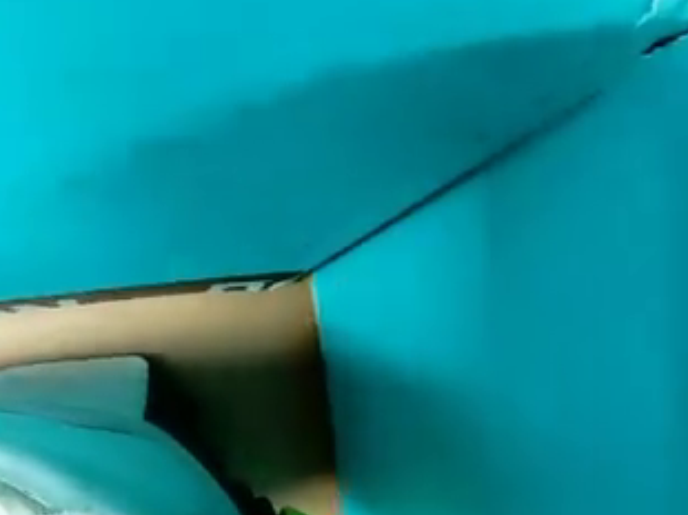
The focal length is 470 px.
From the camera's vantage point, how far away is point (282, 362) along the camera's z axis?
0.157 meters

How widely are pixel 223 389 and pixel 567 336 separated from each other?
11.2 cm

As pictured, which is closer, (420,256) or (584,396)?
(584,396)

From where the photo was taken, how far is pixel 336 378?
0.511 ft

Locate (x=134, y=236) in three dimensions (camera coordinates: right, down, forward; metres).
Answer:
(-0.038, -0.005, 0.081)

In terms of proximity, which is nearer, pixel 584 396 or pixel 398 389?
pixel 584 396

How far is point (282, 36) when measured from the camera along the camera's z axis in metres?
0.040

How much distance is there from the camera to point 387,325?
12.5cm

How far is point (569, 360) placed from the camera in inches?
2.85

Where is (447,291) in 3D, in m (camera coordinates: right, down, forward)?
(0.023, 0.007, 0.102)

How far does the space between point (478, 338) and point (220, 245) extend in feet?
0.189

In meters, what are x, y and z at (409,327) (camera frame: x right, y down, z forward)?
(0.016, 0.017, 0.116)

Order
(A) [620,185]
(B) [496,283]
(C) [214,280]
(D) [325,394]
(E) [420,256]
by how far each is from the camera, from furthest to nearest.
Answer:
1. (D) [325,394]
2. (C) [214,280]
3. (E) [420,256]
4. (B) [496,283]
5. (A) [620,185]

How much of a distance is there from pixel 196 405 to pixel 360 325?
5.9cm

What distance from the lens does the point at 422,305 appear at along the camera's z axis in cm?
11.0

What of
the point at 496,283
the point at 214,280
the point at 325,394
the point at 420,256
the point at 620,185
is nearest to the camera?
the point at 620,185

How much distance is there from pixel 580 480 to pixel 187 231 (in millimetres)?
85

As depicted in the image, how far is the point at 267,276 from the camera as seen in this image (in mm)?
139

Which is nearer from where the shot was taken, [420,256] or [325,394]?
[420,256]

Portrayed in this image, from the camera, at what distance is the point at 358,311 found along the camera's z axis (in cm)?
13.8

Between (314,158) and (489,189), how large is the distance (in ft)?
0.123

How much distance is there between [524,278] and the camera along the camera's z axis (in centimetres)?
8.1

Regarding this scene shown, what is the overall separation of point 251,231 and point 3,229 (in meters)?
0.049
